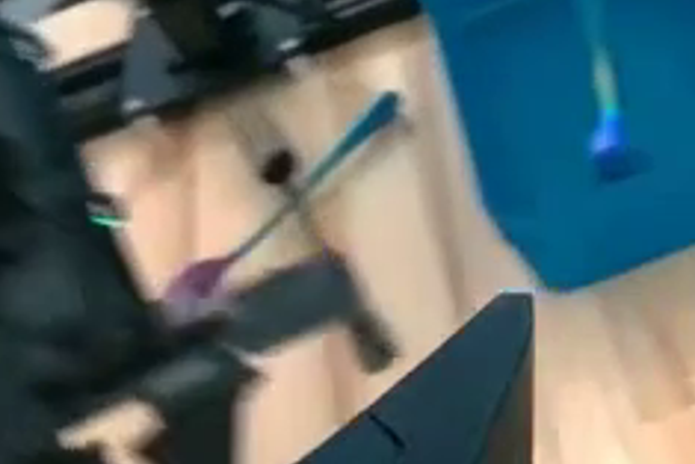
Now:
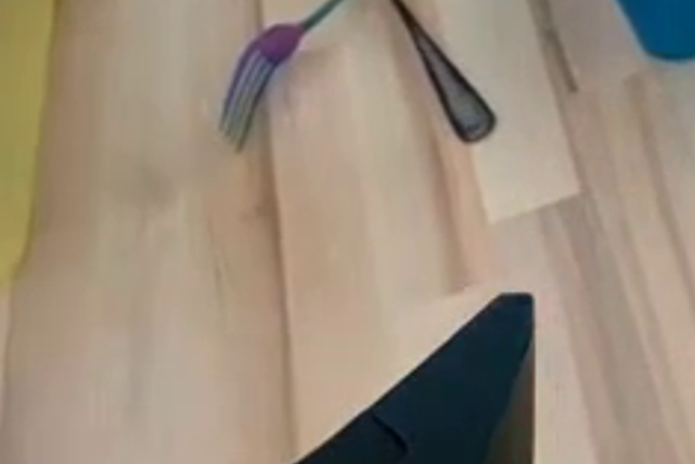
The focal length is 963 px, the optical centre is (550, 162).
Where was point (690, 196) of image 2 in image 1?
[570, 425]
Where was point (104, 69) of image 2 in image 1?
hidden
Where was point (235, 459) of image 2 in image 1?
out of view
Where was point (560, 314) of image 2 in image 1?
out of view
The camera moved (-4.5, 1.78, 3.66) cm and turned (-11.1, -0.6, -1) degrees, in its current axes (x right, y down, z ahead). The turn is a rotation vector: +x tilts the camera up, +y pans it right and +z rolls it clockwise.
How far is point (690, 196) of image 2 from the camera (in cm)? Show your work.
Match in image 1: (570, 425)
Lens distortion: small
Corrected for the turn = (570, 425) rotated by (11.1, 0.6, 1) degrees = (576, 233)
Shift in x = 576 - 690 = -114 px
Pixels from centre = 576 - 550 = 26 px
Depth = (focal length * move right - pixels from centre * move ahead) / shift = (963 * (-4.5) - 26 * 3.66) / (-114) = (-4333.5 - 95.16) / (-114) = -4428.66 / (-114) = 38.8 cm
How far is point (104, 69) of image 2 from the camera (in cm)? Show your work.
Match in image 1: hidden, so can't triangulate
Depth ≈ 51.8 cm
